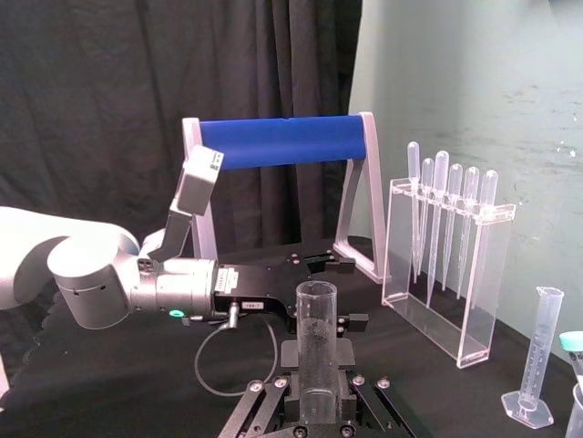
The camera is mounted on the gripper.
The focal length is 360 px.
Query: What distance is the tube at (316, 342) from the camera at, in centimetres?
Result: 14.4cm or so.
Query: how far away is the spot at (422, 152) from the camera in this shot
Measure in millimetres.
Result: About 993mm from the camera.
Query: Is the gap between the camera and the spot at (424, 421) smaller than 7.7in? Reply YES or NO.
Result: NO
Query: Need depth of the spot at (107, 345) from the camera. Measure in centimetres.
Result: Roughly 46.0cm.
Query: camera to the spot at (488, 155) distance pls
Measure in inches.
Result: Estimated at 30.9in.
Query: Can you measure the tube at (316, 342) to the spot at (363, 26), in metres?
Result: It comes to 1.285m.
